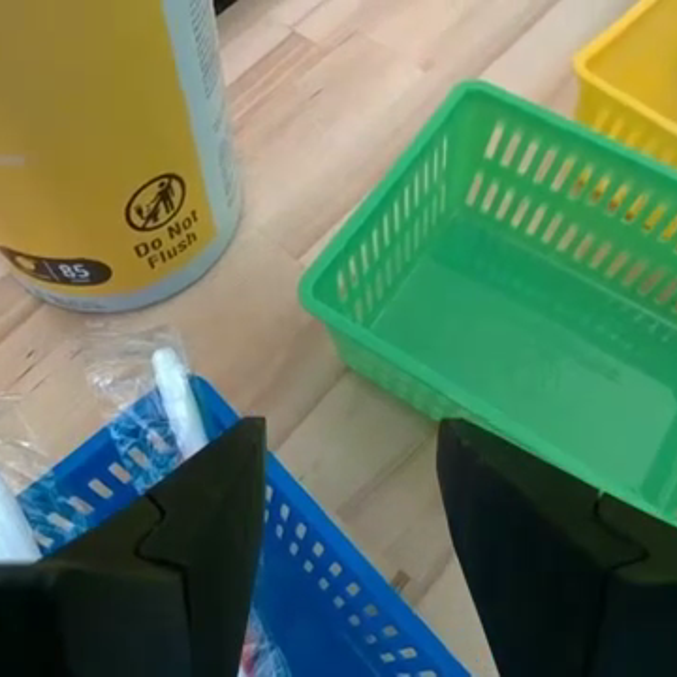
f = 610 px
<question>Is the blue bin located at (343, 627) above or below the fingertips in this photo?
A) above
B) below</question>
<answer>B)</answer>
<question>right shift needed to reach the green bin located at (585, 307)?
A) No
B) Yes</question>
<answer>B)</answer>
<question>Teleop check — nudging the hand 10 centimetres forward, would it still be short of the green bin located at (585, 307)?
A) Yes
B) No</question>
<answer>A)</answer>
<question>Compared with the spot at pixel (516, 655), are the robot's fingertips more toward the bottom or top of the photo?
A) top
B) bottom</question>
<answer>A)</answer>
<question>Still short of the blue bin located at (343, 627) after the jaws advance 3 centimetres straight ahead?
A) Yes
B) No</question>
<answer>A)</answer>
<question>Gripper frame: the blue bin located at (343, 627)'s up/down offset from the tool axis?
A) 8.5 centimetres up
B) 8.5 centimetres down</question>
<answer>B)</answer>
